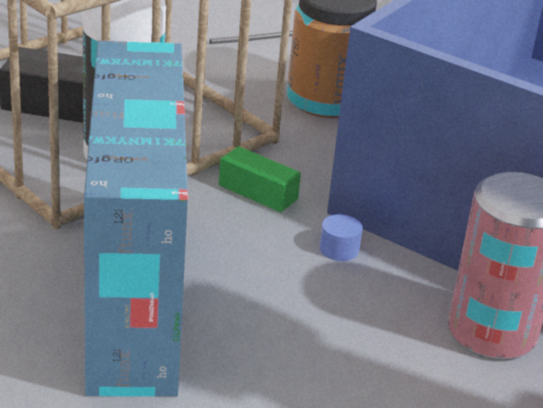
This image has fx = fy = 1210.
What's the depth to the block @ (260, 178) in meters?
0.999

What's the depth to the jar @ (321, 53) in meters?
1.102

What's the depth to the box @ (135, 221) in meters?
0.729

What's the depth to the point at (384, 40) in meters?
0.903

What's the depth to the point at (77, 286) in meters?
0.901

